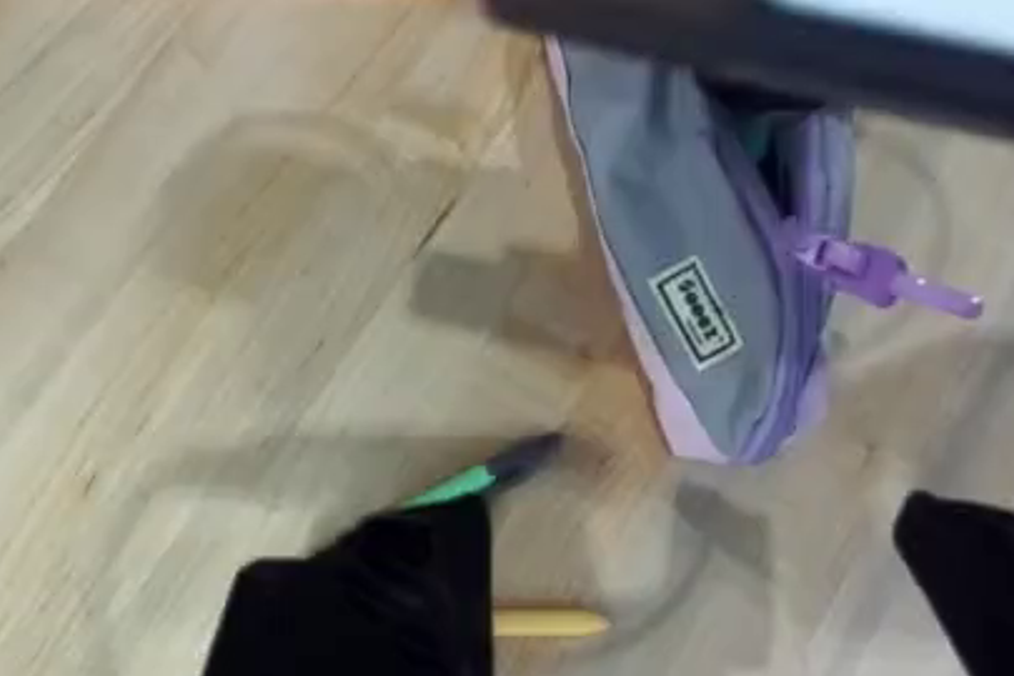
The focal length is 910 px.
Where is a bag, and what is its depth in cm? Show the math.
Pixel: (714, 161)
Edge pixels: (614, 280), (847, 120)
Span in pixels = √((847 - 614)² + (280 - 120)²) = 283 px
Real span ≈ 9.9 cm
Distance from the camera = focal length × real span / span in pixels = 910 × 9.9 / 283 = 31.8 cm
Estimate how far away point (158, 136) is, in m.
0.382
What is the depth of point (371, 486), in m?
0.373
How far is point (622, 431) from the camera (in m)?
0.386
